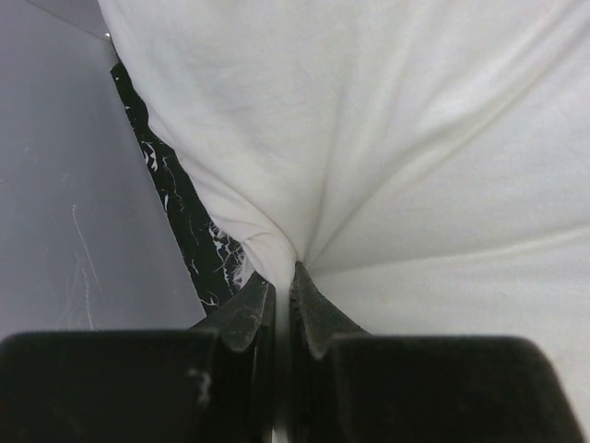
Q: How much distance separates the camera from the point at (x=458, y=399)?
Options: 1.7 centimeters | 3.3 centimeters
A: 3.3 centimeters
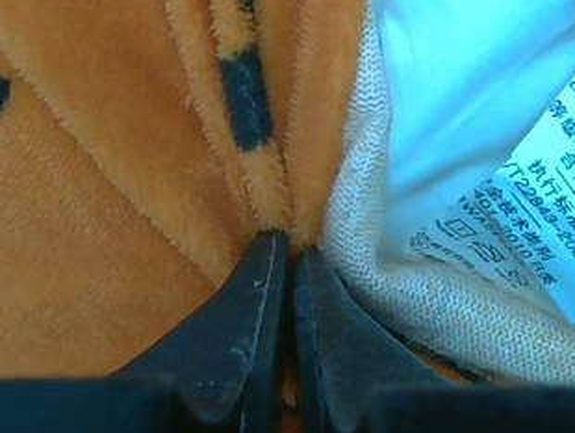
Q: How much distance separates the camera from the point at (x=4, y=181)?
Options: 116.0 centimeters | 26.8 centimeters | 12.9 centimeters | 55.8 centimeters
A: 12.9 centimeters
